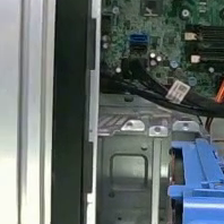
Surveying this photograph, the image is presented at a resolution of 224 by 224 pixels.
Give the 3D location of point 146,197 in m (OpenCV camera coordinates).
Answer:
(0.035, 0.085, 0.452)

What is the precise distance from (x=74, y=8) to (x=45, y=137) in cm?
21.6

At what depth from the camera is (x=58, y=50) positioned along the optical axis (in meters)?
0.276

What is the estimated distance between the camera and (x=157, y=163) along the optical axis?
1.461 ft

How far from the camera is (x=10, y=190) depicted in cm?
46.9

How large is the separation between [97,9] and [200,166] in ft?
0.447

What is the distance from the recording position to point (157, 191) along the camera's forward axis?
44.7 cm

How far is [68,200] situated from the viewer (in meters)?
0.283

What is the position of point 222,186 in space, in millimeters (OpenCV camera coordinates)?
(38, 26, 154)

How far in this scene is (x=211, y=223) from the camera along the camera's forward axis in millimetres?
124

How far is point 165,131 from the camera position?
0.289 m

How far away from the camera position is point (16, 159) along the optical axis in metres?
0.466

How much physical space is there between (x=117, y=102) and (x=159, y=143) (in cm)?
5.8

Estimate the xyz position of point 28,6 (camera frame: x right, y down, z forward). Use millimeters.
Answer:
(-81, -105, 455)

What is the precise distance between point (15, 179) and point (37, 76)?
105 millimetres

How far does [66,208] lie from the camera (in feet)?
0.929
